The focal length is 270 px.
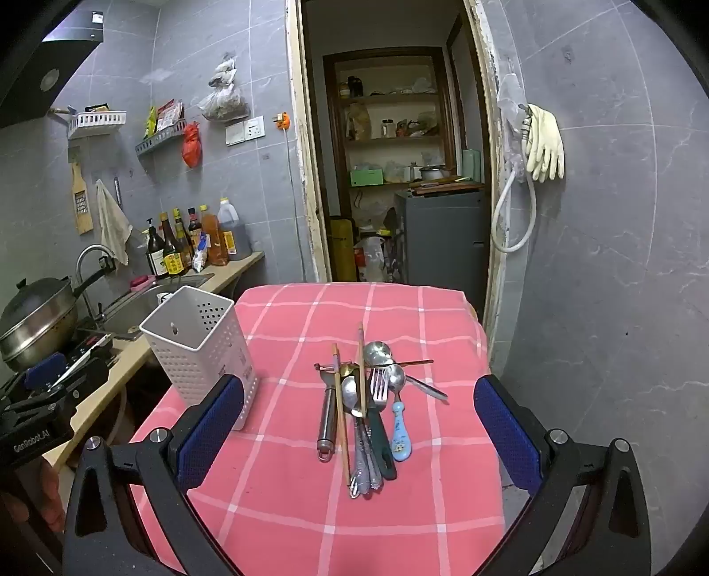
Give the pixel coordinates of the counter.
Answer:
(120, 377)

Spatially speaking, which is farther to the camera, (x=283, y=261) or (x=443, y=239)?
(x=443, y=239)

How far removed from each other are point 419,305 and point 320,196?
666mm

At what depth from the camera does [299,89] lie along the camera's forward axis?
0.766 metres

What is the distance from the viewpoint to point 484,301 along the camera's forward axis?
1.121 meters

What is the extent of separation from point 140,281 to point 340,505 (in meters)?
1.150

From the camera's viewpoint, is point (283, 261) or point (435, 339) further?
point (283, 261)

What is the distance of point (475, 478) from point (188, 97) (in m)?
1.471

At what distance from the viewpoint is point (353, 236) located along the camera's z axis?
193.6 cm

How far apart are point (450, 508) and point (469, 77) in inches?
77.83

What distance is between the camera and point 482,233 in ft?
4.191

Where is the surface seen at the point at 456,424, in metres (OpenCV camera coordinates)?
(0.120, 0.151, 0.287)

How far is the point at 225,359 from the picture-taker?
29.9 centimetres

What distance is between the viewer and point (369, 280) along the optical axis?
1994mm

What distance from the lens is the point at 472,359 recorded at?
1.290 feet

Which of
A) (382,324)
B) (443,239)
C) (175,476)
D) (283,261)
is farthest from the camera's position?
(443,239)

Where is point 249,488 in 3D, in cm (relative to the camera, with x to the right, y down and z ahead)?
(-11.8, 20.9, 23.0)

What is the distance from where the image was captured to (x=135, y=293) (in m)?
0.833
